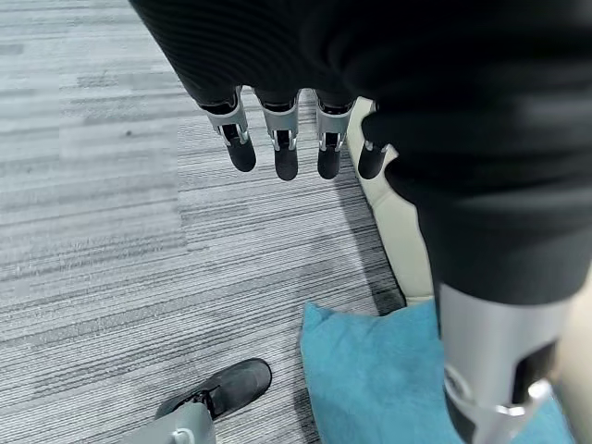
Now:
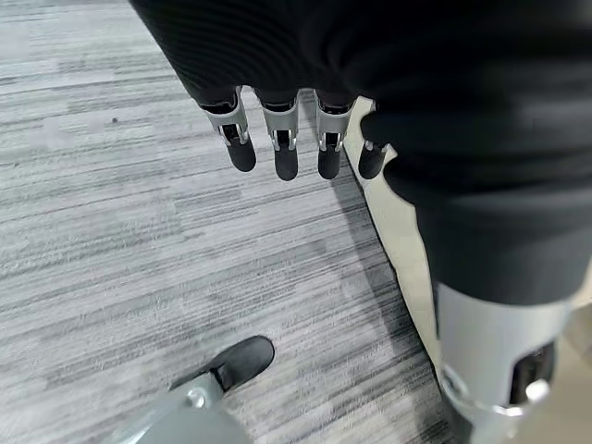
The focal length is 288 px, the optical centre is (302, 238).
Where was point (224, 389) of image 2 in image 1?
[215, 416]
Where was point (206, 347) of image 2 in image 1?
[201, 366]
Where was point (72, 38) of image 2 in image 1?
[96, 54]
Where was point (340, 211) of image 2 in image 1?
[349, 231]
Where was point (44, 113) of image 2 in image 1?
[63, 122]
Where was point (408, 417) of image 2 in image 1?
out of view
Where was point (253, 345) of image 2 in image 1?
[250, 368]
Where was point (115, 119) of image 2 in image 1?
[129, 132]
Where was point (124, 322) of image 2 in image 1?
[118, 334]
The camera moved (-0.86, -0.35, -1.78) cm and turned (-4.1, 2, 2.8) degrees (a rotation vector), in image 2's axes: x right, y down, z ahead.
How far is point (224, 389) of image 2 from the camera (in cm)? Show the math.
Same point in image 1: (215, 416)
Lens distortion: small
Without the rotation = (215, 416) rotated by (4.1, -2, -2.8) degrees = (216, 394)
Disparity in x = 216 - 224 = -8 px, too small to triangulate
Depth by eye ≈ 49.4 cm
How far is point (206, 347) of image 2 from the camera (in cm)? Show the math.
Same point in image 1: (201, 366)
Lens distortion: small
Without the rotation = (201, 366) rotated by (4.1, -2, -2.8) degrees = (199, 348)
Disparity in x = 199 - 206 = -7 px, too small to triangulate
Depth by eye ≈ 53.5 cm
